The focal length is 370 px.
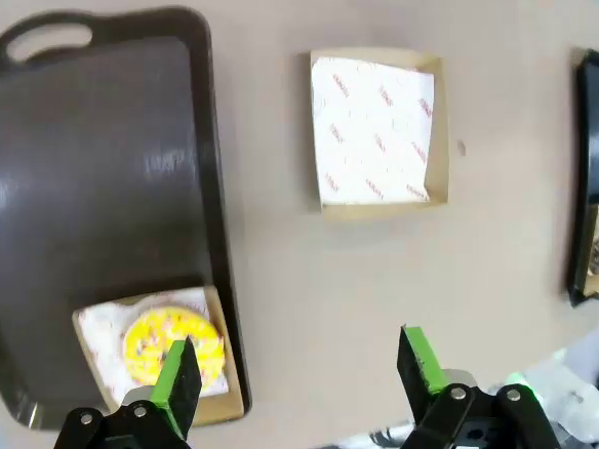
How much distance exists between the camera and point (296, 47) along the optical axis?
0.301m

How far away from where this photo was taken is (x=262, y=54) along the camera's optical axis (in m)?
0.295

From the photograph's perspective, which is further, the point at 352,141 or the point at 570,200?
the point at 570,200

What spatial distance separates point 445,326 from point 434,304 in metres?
0.040

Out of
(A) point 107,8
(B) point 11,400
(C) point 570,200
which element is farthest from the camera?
(C) point 570,200

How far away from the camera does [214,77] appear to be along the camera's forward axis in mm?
290

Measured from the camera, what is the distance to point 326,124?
321mm

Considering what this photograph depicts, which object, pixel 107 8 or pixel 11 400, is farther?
pixel 11 400

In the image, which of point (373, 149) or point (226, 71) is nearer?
point (226, 71)

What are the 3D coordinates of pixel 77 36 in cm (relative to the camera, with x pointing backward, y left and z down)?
(-24.4, 18.6, -15.9)

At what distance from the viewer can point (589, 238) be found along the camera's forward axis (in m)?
0.426

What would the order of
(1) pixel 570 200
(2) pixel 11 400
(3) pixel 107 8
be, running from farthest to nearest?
(1) pixel 570 200 → (2) pixel 11 400 → (3) pixel 107 8

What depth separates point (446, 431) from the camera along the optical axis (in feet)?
0.268

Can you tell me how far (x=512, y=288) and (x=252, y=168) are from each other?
0.370 metres

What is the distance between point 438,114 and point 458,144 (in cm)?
5.1

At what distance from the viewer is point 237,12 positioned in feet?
0.920

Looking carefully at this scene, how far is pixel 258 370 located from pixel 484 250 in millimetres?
292

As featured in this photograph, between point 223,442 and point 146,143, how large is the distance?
340 mm

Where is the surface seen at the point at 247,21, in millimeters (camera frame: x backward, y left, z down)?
(-285, 44, -175)

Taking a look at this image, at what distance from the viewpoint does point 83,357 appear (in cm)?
31.4

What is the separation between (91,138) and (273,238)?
0.184 meters

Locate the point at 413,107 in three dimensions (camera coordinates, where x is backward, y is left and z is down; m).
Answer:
(-0.338, -0.111, -0.114)

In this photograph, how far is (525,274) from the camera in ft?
1.431
